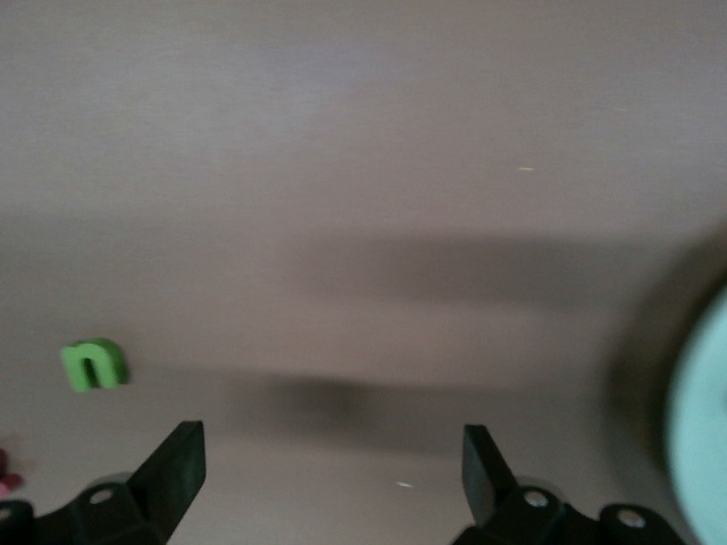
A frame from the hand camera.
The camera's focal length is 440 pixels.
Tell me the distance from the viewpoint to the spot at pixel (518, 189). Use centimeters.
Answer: 19 cm
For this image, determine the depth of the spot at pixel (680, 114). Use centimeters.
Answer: 18 cm
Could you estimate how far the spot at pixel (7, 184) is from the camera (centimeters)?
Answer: 20 cm
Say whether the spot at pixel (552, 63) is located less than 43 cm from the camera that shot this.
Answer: yes
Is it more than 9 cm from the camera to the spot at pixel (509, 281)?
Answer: yes
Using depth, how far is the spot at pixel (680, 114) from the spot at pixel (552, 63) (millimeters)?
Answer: 58 mm
